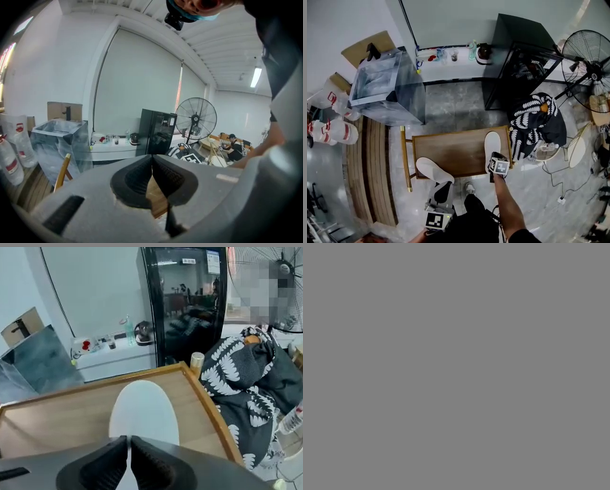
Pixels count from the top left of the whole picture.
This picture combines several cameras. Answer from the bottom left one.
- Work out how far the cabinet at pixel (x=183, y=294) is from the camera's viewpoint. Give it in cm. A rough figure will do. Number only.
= 48
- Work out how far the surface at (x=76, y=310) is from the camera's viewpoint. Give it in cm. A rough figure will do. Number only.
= 88
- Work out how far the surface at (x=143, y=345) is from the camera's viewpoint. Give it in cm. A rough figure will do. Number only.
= 104
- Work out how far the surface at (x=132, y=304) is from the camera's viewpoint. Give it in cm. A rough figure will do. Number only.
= 98
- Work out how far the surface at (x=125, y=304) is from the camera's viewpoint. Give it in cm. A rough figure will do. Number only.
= 97
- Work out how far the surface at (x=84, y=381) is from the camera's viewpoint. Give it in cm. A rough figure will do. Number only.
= 111
